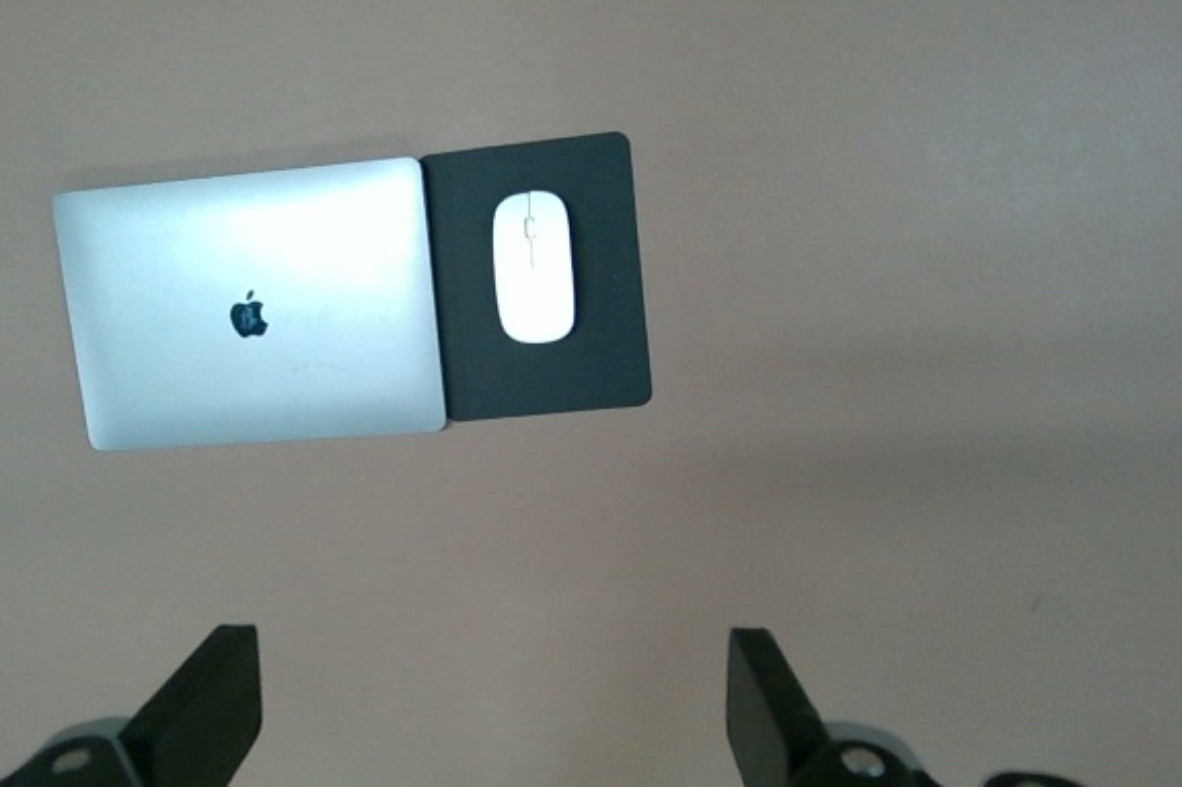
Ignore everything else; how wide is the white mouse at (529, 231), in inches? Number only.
2.3
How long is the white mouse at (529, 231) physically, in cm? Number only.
11.3
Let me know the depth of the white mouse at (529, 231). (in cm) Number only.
59.6
